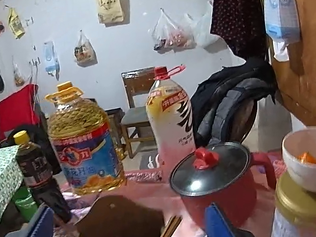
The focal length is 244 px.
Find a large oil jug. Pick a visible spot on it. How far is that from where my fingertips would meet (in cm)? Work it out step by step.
Where the fingertips would meet: at (132, 210), depth ≈ 12.9 cm
Large oil jug: at (84, 150), depth ≈ 59.1 cm
Forward = object depth − fingertip depth = 59.1 − 12.9 = 46.2 cm
Right of the fingertips ≈ -11.3 cm
Down from the fingertips ≈ -2.0 cm
Total distance = √(forward² + right² + down²) = √(46.2² + (-11.3)² + (-2.0)²) = 47.6 cm
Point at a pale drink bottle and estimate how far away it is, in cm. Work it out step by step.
Pixel: (170, 119)
Edge pixels: (151, 126), (190, 120)
Apparent size = √((190 − 151)² + (126 − 120)²) = 39 px
Physical size ≈ 9.3 cm
Depth = focal length × physical size ÷ apparent size = 244 × 9.3 ÷ 39 = 58.2 cm
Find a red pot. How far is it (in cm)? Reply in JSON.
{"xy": [216, 182], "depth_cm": 40.3}
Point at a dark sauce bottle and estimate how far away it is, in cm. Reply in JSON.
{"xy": [40, 178], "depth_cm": 56.3}
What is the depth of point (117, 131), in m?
2.61
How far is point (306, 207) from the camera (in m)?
0.25
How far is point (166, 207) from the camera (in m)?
0.57
